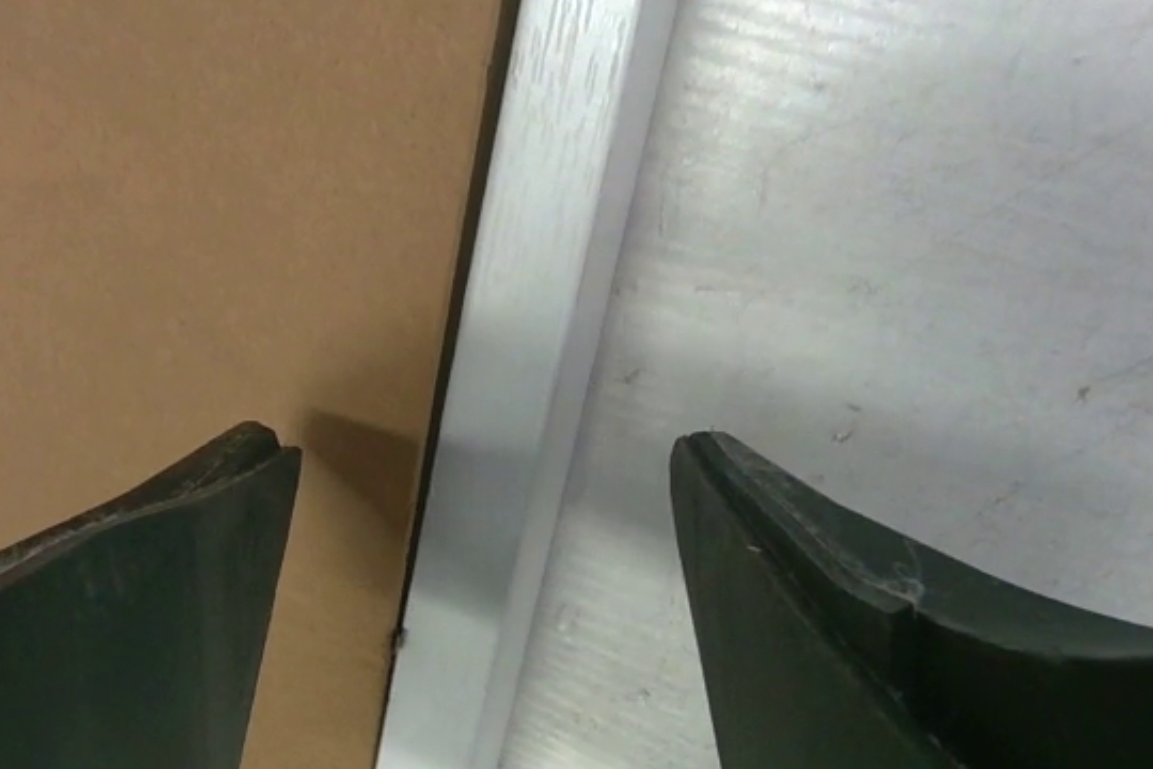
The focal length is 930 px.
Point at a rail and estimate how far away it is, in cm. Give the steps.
Pixel: (560, 246)
Endpoints: (461, 312), (596, 343)
Apparent size = √((596 - 461)² + (343 - 312)²) = 139 px
True size ≈ 2.4 cm
Depth = focal length × true size / apparent size = 930 × 2.4 / 139 = 16.1 cm
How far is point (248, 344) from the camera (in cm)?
17.5
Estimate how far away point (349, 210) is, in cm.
16.3
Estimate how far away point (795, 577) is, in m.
0.088
